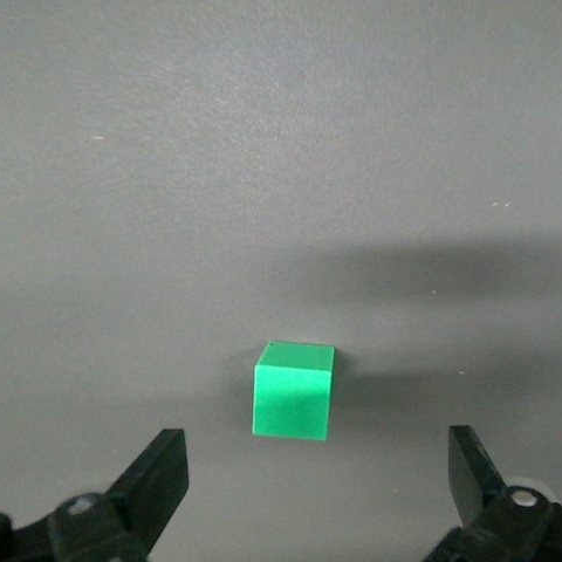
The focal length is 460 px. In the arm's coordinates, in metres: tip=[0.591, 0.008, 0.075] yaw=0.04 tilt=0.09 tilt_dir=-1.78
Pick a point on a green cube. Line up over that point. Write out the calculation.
Green cube: pixel (293, 371)
Where the gripper would land: (327, 405)
Offset right in the picture ≈ -0.015 m
Offset up in the picture ≈ 0.016 m
Picture right, in the arm's axes = (cos(yaw), sin(yaw)) = (cos(0.04), sin(0.04)) = (0.999, 0.040)
Picture up, in the arm's axes = (-sin(yaw), cos(yaw)) = (-0.040, 0.999)
Move = offset right * picture right + offset up * picture up = -0.015 * (0.999, 0.040) + 0.016 * (-0.040, 0.999) = (-0.016, 0.015) m
New position = tip + move = (0.591, 0.008) + (-0.016, 0.015) = (0.575, 0.023) m
Distance to move = sqrt((-0.016)^2 + 0.015^2) = 0.022 m
Lined up already (within 0.02 m)? 0.022 >= 0.02, so no
